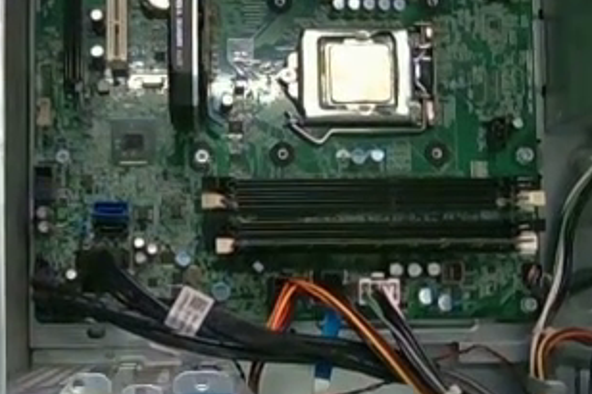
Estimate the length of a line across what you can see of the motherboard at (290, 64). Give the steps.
Physical size ≈ 24.4 cm
Endpoints: (35, 64), (531, 64)
Size in the image = 531 − 35 = 496 px
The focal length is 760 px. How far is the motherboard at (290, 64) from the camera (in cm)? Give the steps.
Distance from the camera = focal length × physical size / size in the image = 760 × 24.4 / 496 = 37.4 cm
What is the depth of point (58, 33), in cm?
37.1
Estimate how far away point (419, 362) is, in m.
0.314
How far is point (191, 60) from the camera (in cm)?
30.1
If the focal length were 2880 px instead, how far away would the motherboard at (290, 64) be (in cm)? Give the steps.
Distance from the camera = focal length × physical size / size in the image = 2880 × 24.4 / 496 = 141.7 cm
